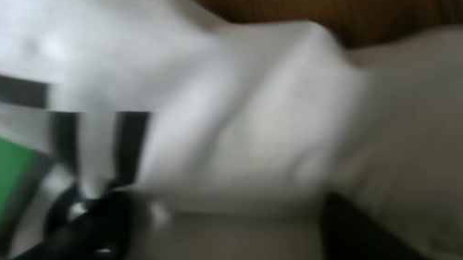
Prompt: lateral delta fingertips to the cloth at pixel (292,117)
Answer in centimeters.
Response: 2.5 centimeters to the right

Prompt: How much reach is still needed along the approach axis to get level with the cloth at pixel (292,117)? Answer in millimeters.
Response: Roughly 19 millimeters

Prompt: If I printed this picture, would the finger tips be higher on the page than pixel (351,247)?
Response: Yes

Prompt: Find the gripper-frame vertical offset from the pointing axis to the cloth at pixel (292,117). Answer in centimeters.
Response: 2.3 centimeters up

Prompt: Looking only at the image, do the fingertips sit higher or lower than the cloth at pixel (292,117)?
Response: Lower

